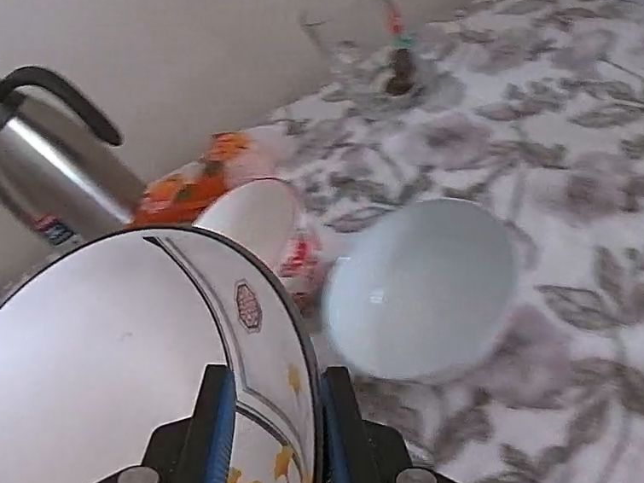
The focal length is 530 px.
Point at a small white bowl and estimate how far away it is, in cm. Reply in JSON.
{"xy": [418, 301], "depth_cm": 30.5}
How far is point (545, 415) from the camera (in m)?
0.232
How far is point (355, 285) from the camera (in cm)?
31.2
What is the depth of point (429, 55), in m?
0.483
